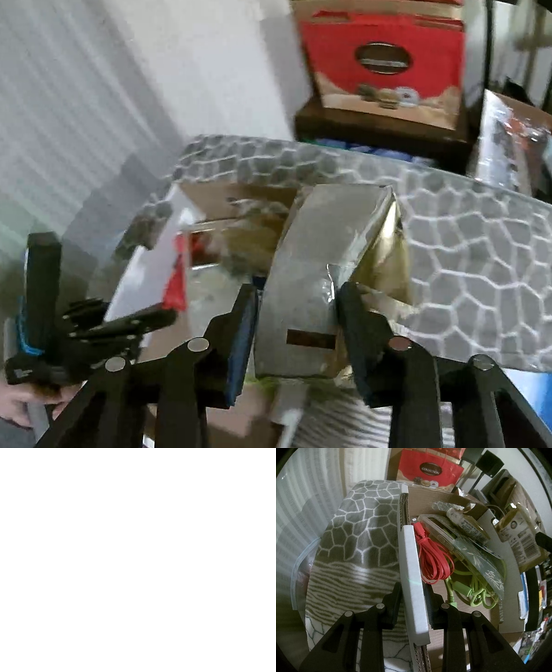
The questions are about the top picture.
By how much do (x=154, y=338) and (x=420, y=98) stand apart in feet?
2.048

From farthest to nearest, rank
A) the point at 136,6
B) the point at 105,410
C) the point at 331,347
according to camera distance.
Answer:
the point at 136,6, the point at 331,347, the point at 105,410

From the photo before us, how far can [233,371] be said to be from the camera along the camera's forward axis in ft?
0.245

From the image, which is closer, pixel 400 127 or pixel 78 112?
pixel 78 112

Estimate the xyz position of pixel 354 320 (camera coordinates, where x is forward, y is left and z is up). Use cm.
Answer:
(9.0, -2.6, -3.3)

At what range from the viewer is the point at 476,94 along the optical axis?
0.749 meters

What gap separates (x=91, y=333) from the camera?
0.187m

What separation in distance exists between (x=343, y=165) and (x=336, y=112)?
40.7cm

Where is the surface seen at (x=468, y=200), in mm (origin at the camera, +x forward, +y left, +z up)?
(239, -193, 23)

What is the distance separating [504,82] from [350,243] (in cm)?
94.7

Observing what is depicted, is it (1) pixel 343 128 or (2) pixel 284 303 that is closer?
(2) pixel 284 303

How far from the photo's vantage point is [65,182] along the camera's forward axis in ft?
1.404

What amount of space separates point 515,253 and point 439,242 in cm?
8.2

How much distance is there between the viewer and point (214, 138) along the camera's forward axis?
417mm

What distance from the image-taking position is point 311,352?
0.342 feet

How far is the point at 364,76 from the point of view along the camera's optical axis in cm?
52.5

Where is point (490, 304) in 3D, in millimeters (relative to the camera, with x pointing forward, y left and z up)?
(185, -182, -71)

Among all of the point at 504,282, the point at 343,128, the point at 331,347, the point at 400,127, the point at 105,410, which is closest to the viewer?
the point at 105,410

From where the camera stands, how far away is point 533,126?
413mm

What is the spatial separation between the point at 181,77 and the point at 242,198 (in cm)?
27.4

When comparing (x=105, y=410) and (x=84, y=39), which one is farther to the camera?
(x=84, y=39)

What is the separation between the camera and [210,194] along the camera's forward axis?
0.285 meters

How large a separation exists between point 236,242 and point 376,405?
19.8 centimetres
